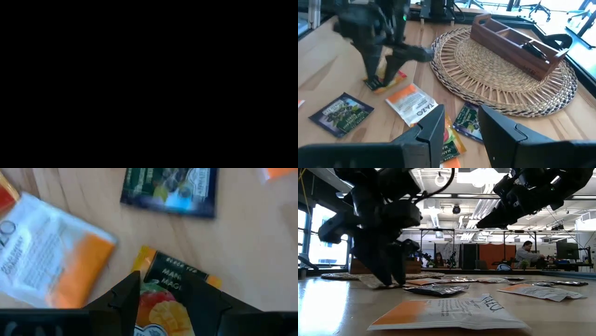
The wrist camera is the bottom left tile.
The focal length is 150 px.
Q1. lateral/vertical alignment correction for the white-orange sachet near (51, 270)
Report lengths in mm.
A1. 79 left; 8 up

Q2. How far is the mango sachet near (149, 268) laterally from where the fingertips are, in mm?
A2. 11 left

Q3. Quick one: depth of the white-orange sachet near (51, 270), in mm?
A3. 104

